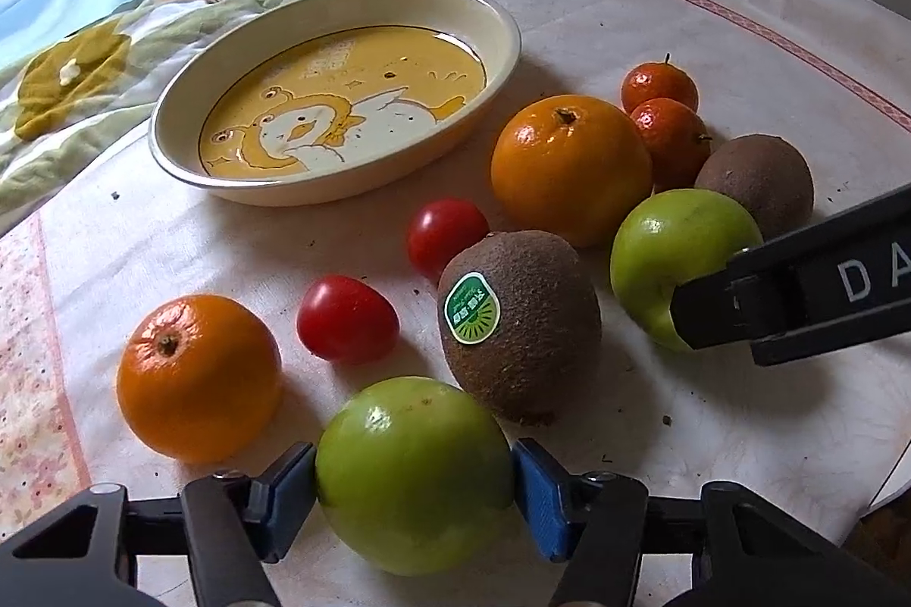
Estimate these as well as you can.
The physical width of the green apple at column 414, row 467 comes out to 0.048 m.
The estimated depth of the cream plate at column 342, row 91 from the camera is 0.297 m.
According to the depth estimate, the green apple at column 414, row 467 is 0.121 m from the camera.
